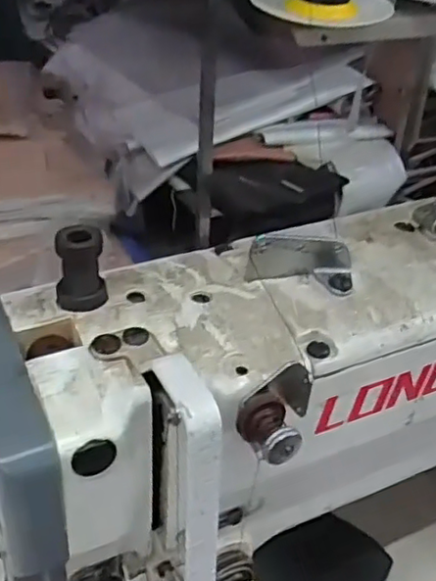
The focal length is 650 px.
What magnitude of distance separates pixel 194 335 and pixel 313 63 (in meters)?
1.493

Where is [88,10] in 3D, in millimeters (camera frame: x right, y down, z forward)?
(-412, -893, 2058)

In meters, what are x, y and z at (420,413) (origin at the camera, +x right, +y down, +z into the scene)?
(0.084, 0.051, 0.268)

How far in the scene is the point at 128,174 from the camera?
1.561 meters

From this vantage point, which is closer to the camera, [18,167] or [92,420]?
[92,420]

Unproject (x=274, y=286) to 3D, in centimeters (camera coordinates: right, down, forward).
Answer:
(2.2, -0.2, 24.8)

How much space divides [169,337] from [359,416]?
81 mm

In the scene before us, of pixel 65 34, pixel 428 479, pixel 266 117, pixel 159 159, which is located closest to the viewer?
pixel 428 479

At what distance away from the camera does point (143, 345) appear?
8.57 inches

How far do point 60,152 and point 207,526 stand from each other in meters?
1.608

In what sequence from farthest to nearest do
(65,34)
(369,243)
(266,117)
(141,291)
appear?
(65,34) → (266,117) → (369,243) → (141,291)

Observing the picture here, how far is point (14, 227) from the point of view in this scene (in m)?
1.489

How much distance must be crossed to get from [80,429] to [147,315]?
0.051 meters

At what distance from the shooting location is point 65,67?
195.6cm

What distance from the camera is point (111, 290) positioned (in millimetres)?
243

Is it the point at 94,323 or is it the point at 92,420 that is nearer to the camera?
the point at 92,420

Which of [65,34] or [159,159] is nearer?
[159,159]

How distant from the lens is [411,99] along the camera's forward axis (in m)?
1.522

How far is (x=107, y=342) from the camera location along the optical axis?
0.217 m

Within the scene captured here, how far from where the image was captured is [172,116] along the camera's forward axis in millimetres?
1552

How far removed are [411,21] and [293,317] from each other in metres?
0.463

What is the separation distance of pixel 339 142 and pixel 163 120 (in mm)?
426

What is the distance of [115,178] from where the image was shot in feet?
5.239
